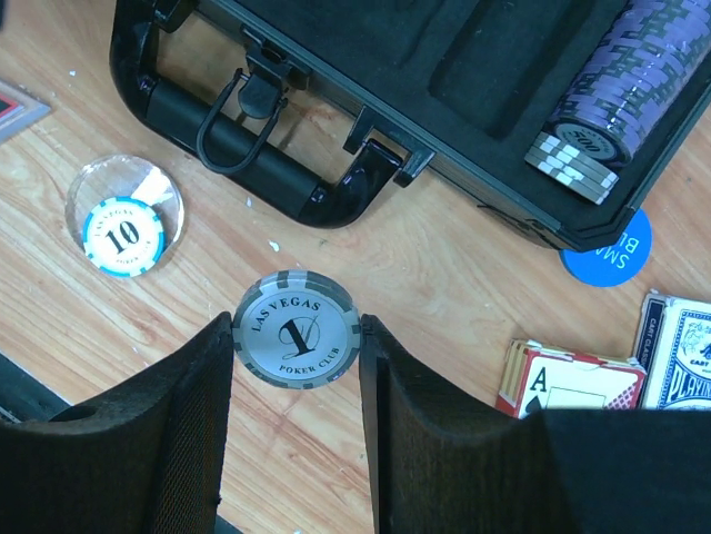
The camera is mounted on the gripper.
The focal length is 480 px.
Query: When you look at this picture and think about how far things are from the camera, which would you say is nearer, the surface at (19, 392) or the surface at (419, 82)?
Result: the surface at (419, 82)
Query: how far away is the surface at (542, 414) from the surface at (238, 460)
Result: approx. 25.7 cm
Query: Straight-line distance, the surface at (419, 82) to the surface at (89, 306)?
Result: approx. 19.7 cm
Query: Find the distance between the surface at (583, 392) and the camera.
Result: approx. 25.9 cm
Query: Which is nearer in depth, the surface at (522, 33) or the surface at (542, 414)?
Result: the surface at (542, 414)
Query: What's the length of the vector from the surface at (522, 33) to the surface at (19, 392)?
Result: approx. 32.1 cm
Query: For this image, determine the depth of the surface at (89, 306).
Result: approx. 24.1 cm
